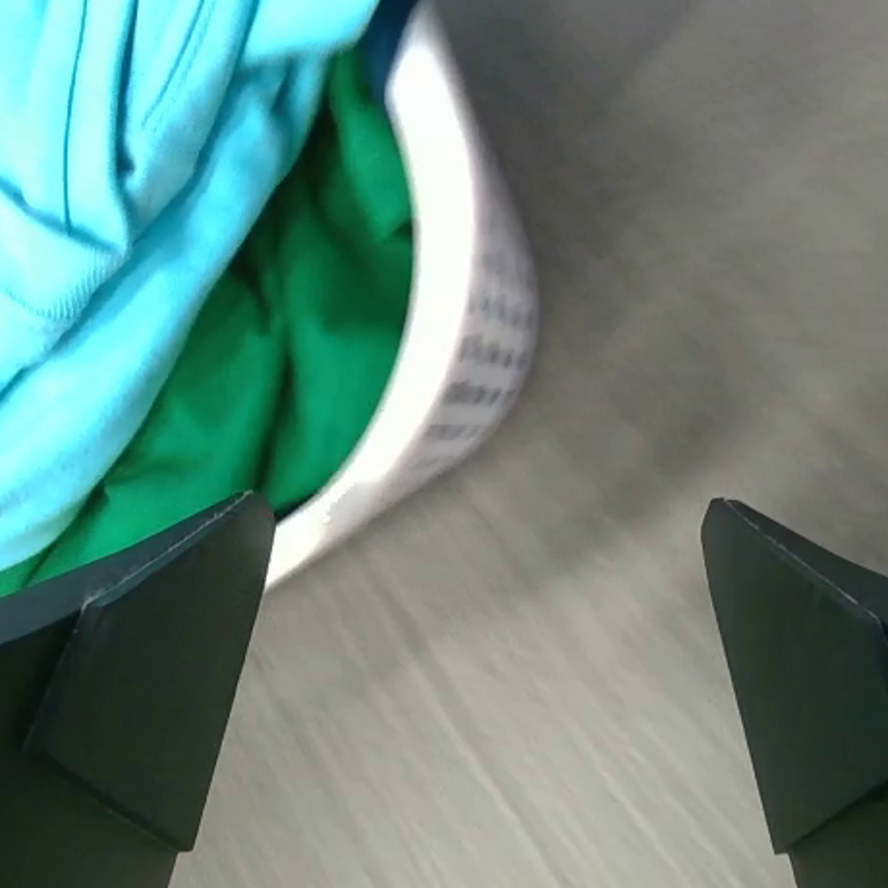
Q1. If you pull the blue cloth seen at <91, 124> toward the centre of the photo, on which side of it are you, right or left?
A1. right

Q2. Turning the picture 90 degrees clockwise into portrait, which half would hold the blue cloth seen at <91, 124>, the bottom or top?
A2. top

